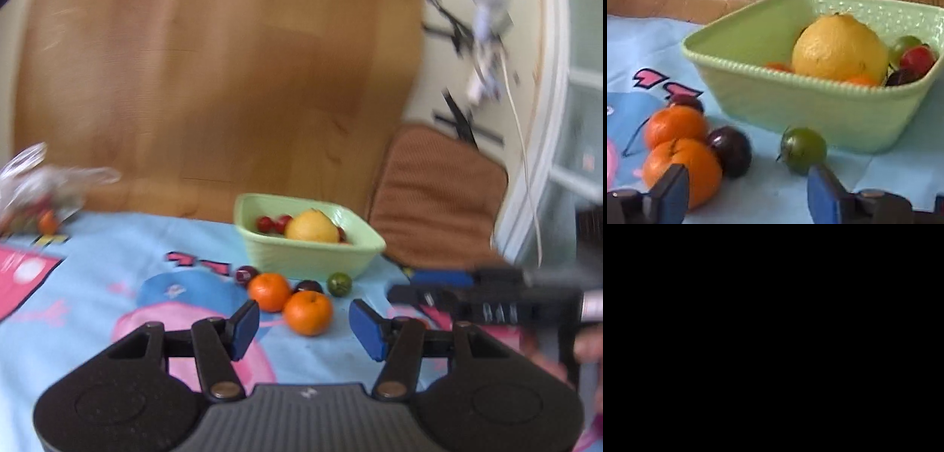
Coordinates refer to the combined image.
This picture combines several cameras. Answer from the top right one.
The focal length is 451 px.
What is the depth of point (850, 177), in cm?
24.0
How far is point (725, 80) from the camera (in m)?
0.284
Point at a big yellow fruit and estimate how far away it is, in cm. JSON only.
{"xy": [839, 47], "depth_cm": 28.3}
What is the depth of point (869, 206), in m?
0.093
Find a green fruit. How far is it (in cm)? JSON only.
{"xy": [803, 147], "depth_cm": 24.1}
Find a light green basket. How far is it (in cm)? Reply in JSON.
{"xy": [806, 103], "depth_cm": 25.3}
